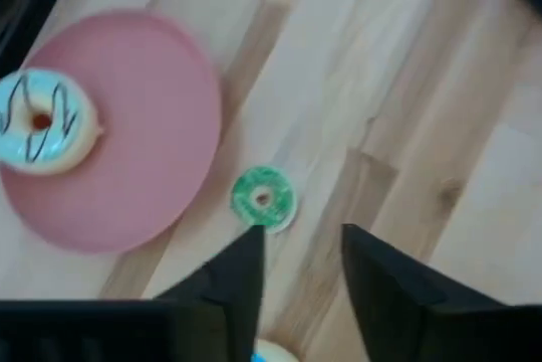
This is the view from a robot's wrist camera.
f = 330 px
Q: Work out how much the end effector should move sideways and vertically to point at the teal-iced donut @ (39,119). (Unit: centimeters) Tell me briefly.
A: 19.9 cm left and 1.7 cm up in the tool frame.
Q: Give the horizontal offset in the image from the fingertips to the small green donut @ (261,197). (Unit: centimeters) Tell me briefly.
A: Maybe 2.1 cm left.
Q: How should I move, left or right, to get my gripper in line with the pink plate @ (133,172)? Tell me briefly.
A: Should be left.
Q: Along the approach vector, what's the offset from the TCP to the teal-iced donut @ (39,119) (centimeters)? Tell me briefly.
A: Around 16.1 cm forward.
Q: How far ahead, along the approach direction, is the pink plate @ (133,172) from the gripper fingers (centimeters)? Tell me briefly.
A: Close to 15.7 cm.
